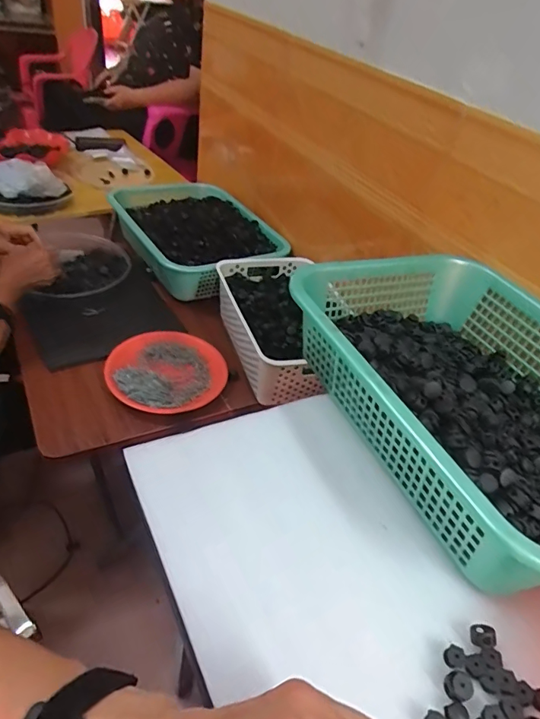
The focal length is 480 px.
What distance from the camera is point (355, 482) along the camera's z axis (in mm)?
432

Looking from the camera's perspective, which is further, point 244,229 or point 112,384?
point 244,229

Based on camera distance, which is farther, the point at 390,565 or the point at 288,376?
the point at 288,376

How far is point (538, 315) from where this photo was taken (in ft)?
1.857

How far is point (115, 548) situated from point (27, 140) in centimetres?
114.3

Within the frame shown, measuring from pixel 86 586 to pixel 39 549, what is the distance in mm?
130

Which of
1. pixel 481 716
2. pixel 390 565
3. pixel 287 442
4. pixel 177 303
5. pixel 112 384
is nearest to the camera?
pixel 481 716

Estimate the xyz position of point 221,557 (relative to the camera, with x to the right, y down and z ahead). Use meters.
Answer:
(-0.038, 0.157, 0.381)

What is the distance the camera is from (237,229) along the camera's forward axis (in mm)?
1065

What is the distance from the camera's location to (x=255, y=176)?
1503 millimetres

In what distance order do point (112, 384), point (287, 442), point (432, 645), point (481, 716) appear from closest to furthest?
point (481, 716) → point (432, 645) → point (287, 442) → point (112, 384)

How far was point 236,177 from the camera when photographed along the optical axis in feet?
4.942

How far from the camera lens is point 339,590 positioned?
37.0 centimetres

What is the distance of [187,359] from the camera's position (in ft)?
2.743

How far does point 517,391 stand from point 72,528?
116.7 cm

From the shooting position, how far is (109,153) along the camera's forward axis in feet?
4.804

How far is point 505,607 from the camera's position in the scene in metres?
0.361

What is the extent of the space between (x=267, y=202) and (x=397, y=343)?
1.160 metres

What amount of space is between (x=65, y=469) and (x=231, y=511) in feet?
3.049

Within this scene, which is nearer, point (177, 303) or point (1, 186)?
point (177, 303)

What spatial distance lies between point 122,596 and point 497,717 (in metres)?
0.925

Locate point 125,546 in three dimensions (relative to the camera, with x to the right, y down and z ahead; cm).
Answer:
(-32.4, 42.2, 108.0)

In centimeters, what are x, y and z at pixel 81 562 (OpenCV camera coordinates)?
(-41.4, 44.7, 105.5)
